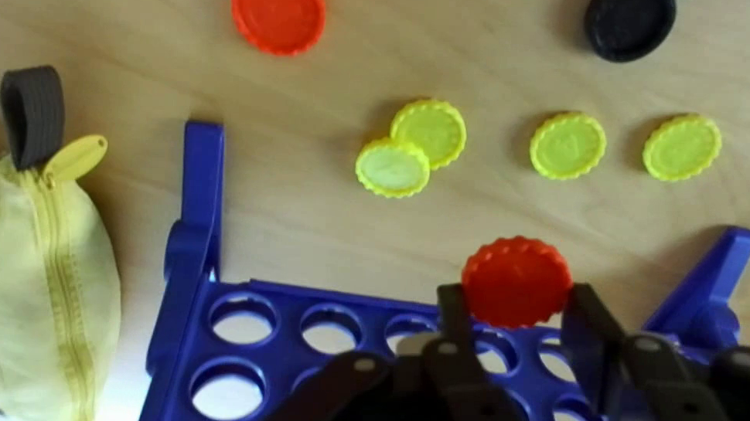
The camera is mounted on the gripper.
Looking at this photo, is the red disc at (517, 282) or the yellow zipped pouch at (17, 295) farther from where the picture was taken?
The yellow zipped pouch
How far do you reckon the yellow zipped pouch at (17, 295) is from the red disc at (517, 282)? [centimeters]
22.0 centimeters
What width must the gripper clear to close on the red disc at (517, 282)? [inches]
1.2 inches
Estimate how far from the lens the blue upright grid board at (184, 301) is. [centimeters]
22.7 centimeters
